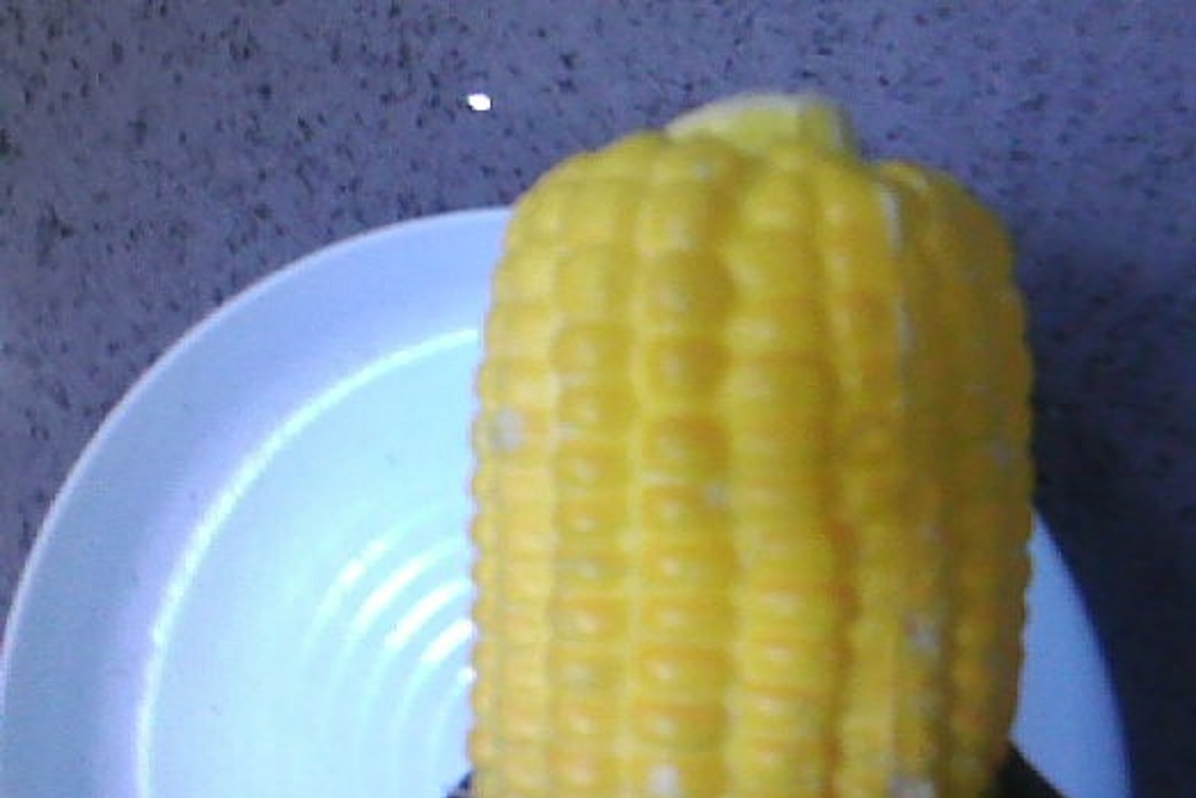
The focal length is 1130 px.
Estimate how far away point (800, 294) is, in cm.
8.2
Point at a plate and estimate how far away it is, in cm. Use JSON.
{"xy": [237, 659], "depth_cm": 20.7}
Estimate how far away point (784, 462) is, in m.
0.081
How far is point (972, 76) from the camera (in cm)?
19.8
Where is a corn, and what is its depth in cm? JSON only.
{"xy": [750, 429], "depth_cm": 8.1}
